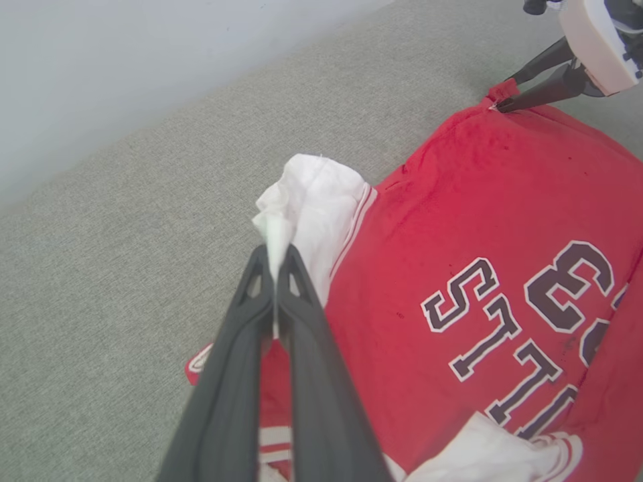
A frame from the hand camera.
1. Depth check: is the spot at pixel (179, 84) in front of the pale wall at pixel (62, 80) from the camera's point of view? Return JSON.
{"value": false}
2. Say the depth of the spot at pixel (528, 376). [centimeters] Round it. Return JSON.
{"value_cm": 23}
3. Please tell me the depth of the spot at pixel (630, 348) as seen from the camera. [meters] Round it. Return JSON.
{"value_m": 0.24}
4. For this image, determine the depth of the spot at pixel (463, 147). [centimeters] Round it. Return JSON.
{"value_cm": 31}
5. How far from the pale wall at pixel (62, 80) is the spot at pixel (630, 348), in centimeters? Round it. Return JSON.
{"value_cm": 63}
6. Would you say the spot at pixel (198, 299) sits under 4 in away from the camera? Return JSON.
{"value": false}
